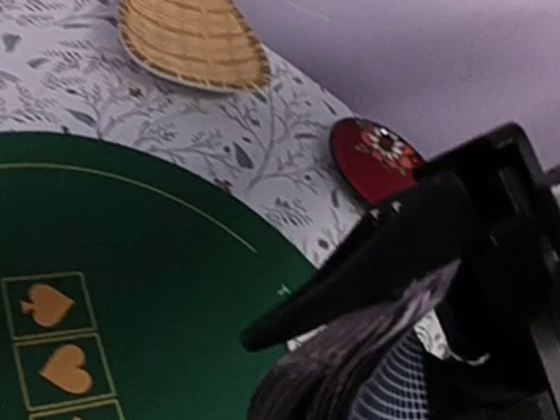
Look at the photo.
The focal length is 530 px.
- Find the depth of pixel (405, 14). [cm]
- 62.6 centimeters
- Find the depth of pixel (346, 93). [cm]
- 71.8 centimeters
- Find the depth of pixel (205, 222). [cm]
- 41.6 centimeters
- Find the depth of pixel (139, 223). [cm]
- 38.3 centimeters
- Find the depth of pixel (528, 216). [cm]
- 14.3 centimeters
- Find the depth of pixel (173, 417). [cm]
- 30.3 centimeters
